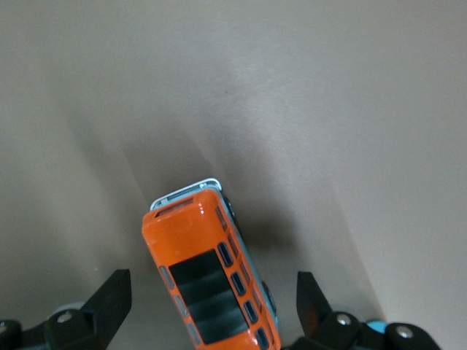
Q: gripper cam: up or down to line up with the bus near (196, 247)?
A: Up.
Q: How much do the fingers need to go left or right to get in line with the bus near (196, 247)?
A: Left by 0.009 m.
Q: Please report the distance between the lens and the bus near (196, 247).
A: Approx. 0.145 m.
